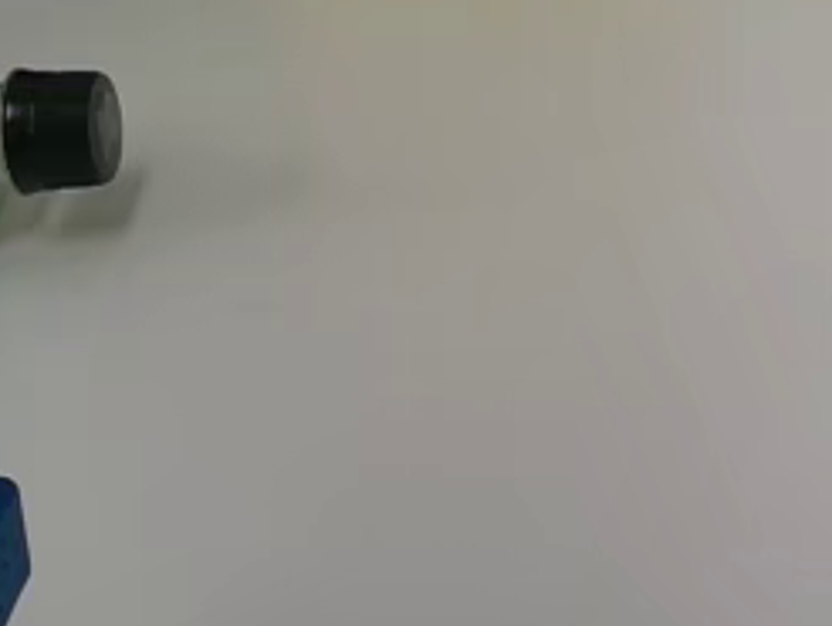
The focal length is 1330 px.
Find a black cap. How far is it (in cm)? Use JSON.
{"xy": [45, 126], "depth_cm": 32.9}
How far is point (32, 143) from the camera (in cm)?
32.8
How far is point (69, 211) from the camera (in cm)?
36.8
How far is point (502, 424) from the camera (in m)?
0.29
